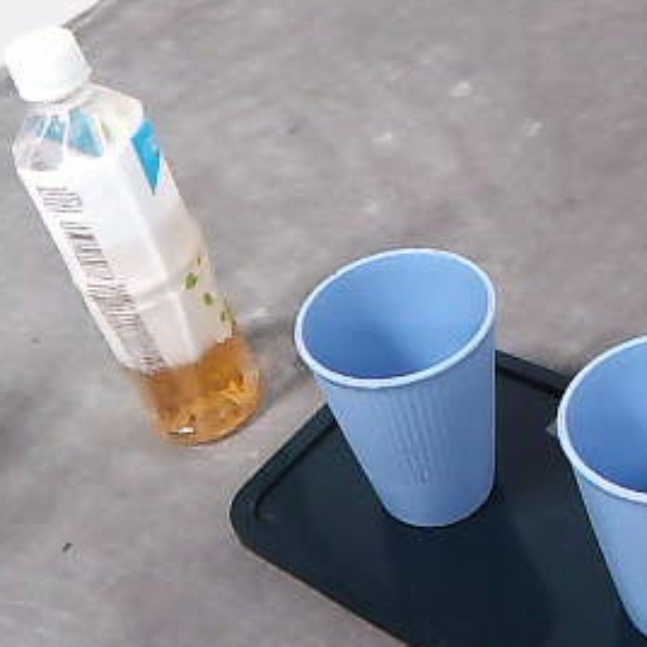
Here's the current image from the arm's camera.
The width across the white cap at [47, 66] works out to 3 centimeters.
